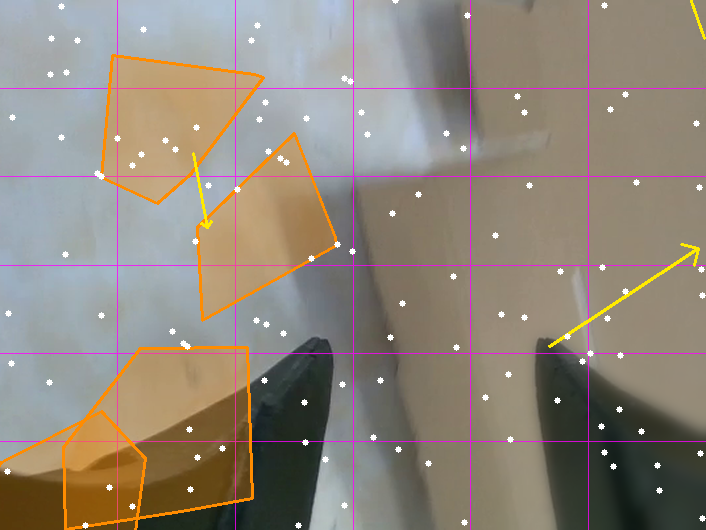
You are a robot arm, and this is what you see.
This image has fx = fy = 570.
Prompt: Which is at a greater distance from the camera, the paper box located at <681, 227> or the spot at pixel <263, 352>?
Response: The paper box located at <681, 227>.

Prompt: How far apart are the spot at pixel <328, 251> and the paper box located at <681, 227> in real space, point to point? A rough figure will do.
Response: 19 cm.

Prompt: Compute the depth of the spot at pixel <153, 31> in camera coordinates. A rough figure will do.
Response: 19 cm.

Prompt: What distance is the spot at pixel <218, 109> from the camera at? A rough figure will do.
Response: 20 cm.

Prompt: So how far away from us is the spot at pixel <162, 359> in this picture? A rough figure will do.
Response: 19 cm.

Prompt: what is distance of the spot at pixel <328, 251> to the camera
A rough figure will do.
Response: 21 cm.

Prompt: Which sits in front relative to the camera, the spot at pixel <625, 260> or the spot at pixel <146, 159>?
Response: The spot at pixel <146, 159>.

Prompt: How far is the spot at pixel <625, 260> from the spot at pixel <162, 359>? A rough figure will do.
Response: 21 cm.

